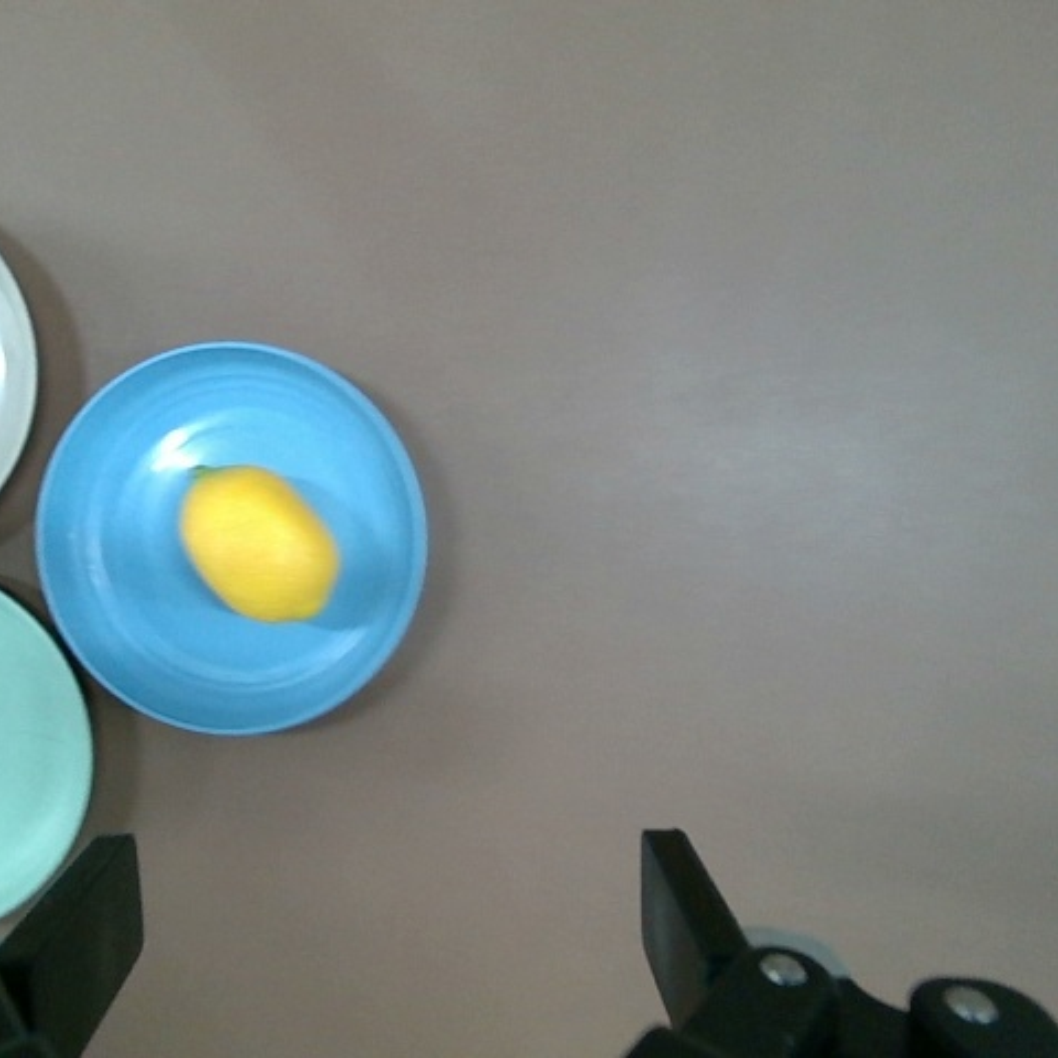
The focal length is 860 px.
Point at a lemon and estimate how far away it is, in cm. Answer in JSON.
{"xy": [254, 538], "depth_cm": 38.3}
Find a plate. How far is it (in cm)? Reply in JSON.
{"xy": [201, 666], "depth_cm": 43.8}
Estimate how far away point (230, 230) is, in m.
0.440
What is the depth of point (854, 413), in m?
0.430
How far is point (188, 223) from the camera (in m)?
0.441
